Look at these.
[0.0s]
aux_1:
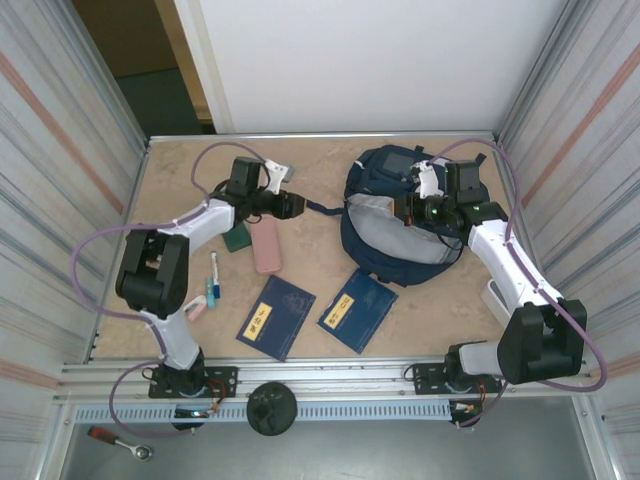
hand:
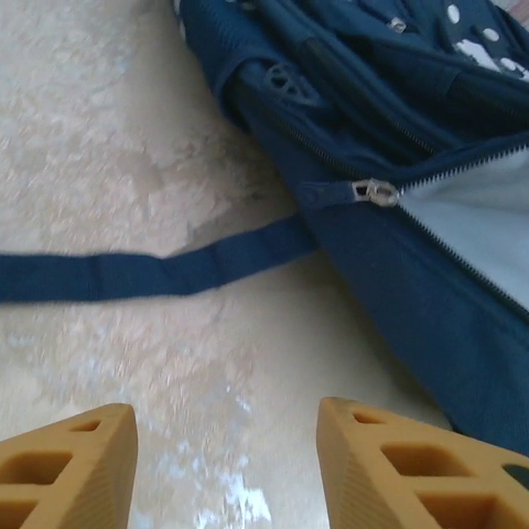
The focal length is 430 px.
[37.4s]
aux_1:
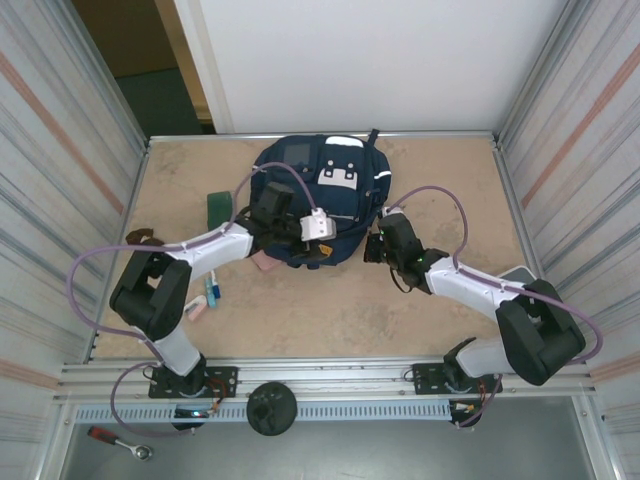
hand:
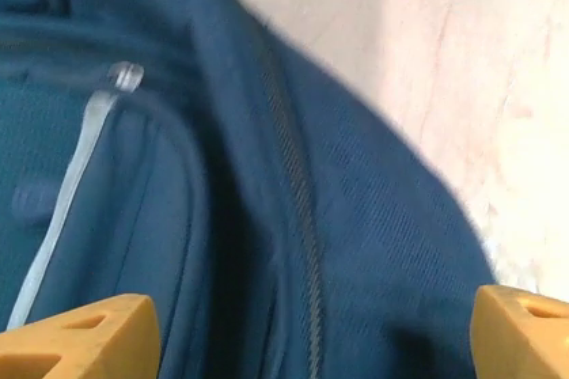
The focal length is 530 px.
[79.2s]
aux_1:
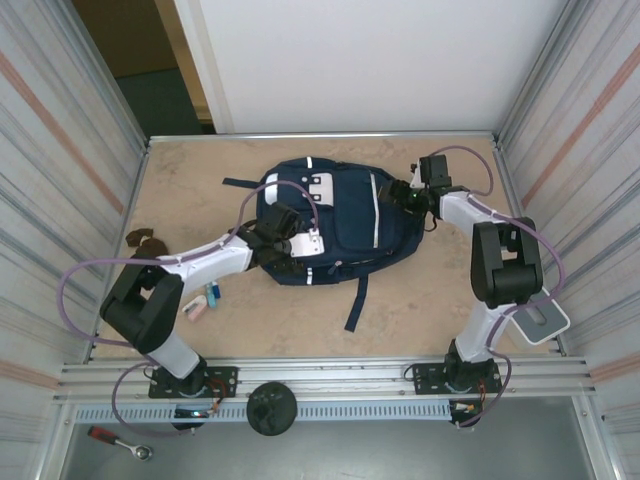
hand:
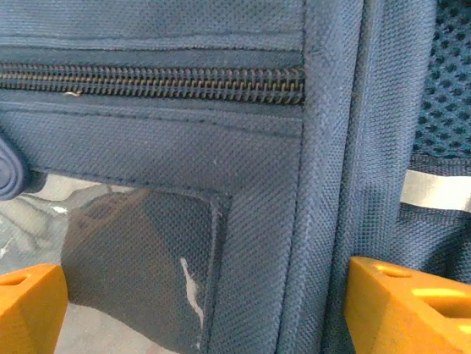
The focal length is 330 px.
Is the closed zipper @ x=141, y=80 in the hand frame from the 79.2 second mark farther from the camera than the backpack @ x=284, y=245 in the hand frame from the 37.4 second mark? No.
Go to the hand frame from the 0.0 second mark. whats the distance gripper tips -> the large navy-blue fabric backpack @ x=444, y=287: 12.0cm.
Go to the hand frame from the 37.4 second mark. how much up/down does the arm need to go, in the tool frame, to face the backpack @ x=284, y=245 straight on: Up: 0.2cm.
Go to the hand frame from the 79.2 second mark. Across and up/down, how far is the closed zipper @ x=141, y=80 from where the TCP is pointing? Left: 1.5cm, then up: 5.3cm.
